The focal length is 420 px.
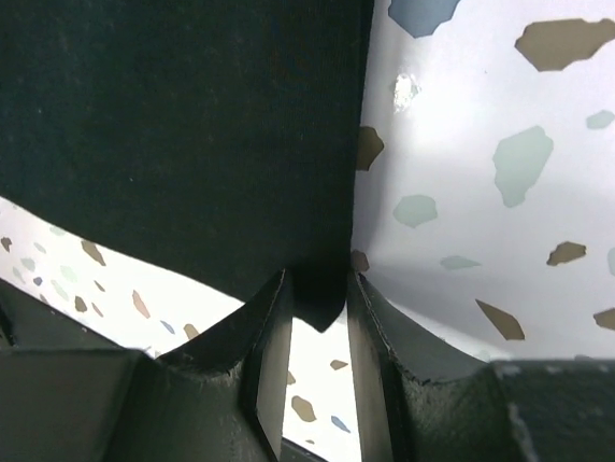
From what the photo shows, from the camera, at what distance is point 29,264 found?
0.304m

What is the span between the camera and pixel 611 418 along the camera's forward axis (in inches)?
1.18

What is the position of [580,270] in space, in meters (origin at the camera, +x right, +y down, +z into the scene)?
(0.074, 0.011, 0.111)

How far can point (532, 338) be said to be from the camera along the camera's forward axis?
0.128m

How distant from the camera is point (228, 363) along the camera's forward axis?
7.1 centimetres

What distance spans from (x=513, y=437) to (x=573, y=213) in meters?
0.094

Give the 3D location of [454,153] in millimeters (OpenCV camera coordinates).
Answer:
(40, -21, 113)

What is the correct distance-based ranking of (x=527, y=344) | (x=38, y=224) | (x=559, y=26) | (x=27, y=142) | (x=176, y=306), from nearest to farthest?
(x=559, y=26) < (x=527, y=344) < (x=27, y=142) < (x=176, y=306) < (x=38, y=224)

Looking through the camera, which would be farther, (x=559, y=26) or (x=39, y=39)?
(x=39, y=39)

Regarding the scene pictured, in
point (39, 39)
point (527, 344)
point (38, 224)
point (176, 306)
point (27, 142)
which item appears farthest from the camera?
point (38, 224)

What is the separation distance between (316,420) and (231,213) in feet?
0.398

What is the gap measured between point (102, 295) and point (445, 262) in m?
0.222

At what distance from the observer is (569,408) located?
0.031 metres

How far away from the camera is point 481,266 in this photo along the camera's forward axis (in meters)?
0.125

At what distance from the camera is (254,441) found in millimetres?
73

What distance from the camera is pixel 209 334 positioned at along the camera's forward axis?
0.295 feet

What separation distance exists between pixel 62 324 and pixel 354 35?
31.7 centimetres

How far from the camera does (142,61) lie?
0.461ft

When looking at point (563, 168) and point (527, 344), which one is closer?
point (563, 168)

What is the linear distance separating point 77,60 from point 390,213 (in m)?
0.124

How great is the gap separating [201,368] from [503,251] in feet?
0.299

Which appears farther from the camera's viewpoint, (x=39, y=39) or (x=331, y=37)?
(x=39, y=39)

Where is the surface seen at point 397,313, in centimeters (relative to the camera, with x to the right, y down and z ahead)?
(2.2, 2.0, 10.1)
